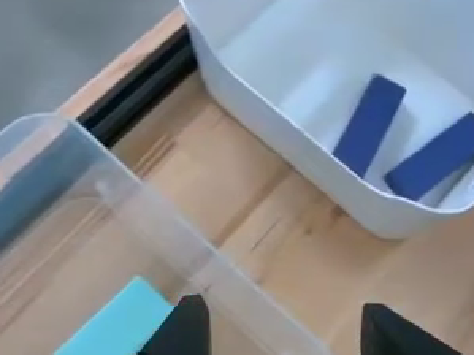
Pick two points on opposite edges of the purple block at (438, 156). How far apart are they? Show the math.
Physical span: about 2.4 cm
Edges: (429, 143), (451, 174)
Apparent span = sqrt((451 - 429)^2 + (174 - 143)^2) = 38 px
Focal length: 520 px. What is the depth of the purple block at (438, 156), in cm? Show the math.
Distance from the camera = focal length * physical span / apparent span = 520 * 2.4 / 38 = 32.8 cm
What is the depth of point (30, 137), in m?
0.25
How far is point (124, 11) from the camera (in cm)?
131.2
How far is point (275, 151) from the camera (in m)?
0.33
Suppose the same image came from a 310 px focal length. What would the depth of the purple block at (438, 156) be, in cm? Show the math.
Distance from the camera = focal length * physical span / apparent span = 310 * 2.4 / 38 = 19.6 cm
